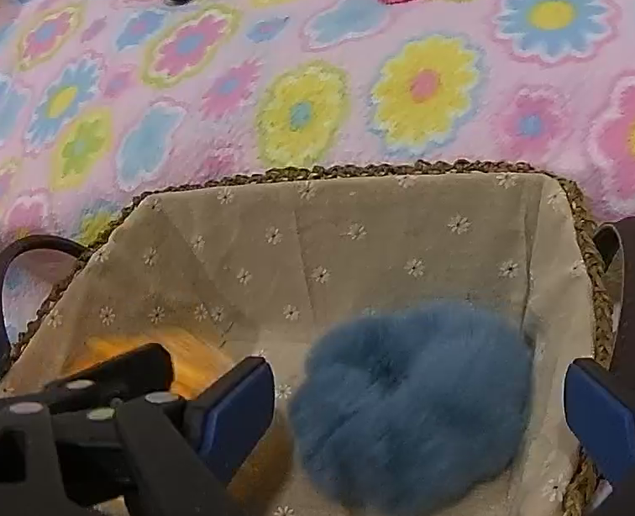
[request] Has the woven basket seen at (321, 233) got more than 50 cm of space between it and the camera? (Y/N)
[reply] N.
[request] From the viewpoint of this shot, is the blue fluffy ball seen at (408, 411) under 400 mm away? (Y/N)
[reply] Y.
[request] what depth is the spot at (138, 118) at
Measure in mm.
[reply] The spot at (138, 118) sits about 375 mm away.
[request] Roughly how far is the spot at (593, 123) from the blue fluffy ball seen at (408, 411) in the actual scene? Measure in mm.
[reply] Just about 152 mm.
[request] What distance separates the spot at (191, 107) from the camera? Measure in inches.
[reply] The spot at (191, 107) sits about 14.1 in away.
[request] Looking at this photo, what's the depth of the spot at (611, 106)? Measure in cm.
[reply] Maybe 26.0 cm.
